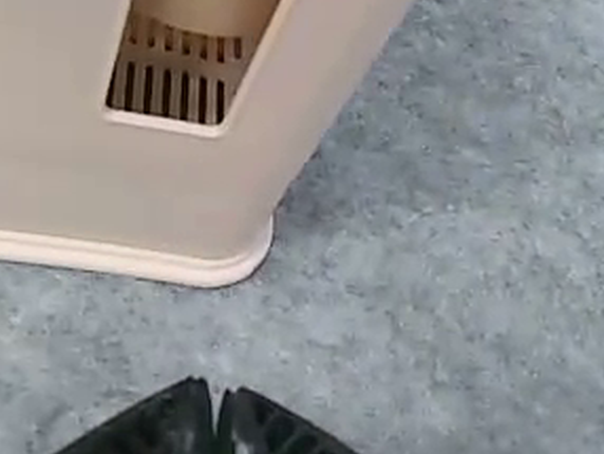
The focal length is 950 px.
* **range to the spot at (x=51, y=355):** 20 cm.
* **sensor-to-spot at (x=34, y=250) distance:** 20 cm.
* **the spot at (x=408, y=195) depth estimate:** 24 cm.
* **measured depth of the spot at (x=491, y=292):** 24 cm.
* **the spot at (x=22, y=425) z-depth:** 19 cm.
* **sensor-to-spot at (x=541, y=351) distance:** 23 cm.
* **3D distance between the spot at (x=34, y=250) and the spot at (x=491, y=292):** 11 cm.
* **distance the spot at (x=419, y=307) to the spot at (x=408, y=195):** 3 cm.
